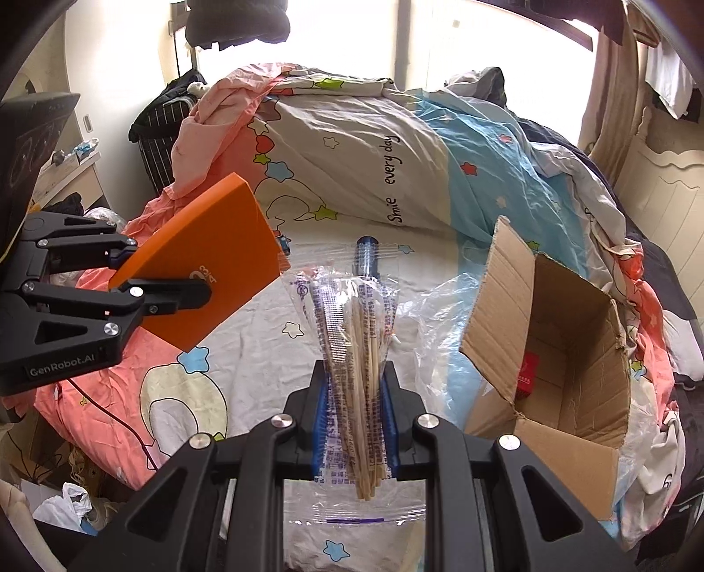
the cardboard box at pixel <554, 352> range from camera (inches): 14.8
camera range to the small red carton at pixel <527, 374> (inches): 12.7
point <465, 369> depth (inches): 14.8
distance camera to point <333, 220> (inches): 23.6
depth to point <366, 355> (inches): 4.3
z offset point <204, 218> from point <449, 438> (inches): 1.9
